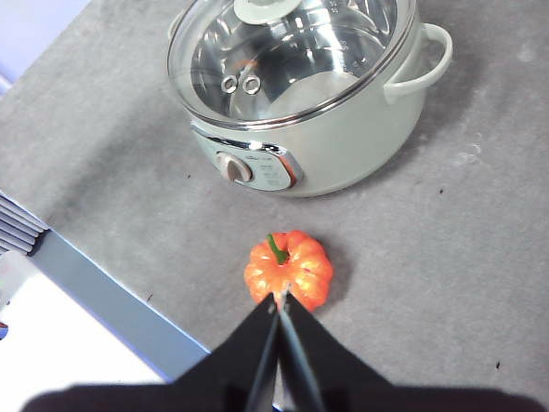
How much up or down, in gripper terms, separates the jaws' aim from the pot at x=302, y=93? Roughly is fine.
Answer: Up: 3 centimetres.
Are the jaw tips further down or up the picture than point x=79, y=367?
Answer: Up.
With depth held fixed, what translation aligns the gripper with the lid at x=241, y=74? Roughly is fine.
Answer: Left: 4 centimetres / up: 5 centimetres.
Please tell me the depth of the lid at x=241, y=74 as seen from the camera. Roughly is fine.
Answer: 50 centimetres.
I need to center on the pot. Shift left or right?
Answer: Right.
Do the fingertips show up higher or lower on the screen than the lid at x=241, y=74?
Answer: Lower.
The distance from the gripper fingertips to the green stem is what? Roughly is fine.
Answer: 25 centimetres.
